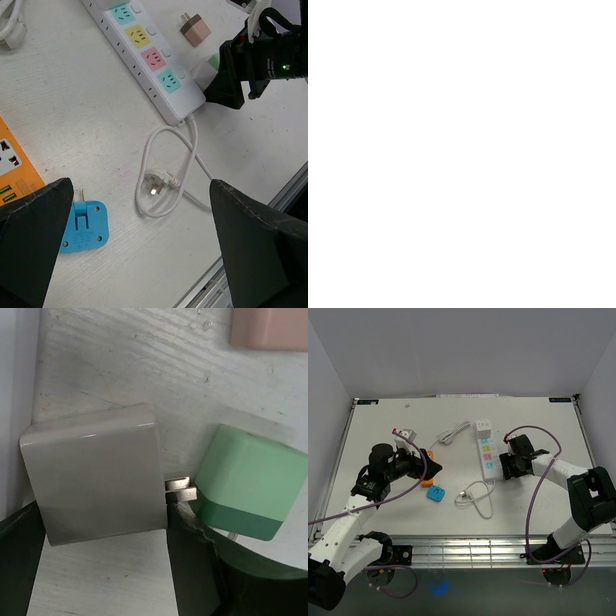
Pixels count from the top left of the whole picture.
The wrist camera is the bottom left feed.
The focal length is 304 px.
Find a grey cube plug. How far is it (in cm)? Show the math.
Position in the image: (95, 470)
Edge pixels: (32, 485), (160, 465)
Span in pixels = sqrt((160 - 32)^2 + (485 - 465)^2) = 130 px
True span ≈ 5.5 cm
Distance = focal length * true span / span in pixels = 304 * 5.5 / 130 = 12.9 cm
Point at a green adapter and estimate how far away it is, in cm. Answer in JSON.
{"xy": [251, 482], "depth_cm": 13.2}
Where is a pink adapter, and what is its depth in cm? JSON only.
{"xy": [293, 316], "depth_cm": 10.8}
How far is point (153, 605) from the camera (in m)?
0.192
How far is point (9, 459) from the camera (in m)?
0.122
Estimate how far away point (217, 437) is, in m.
0.143
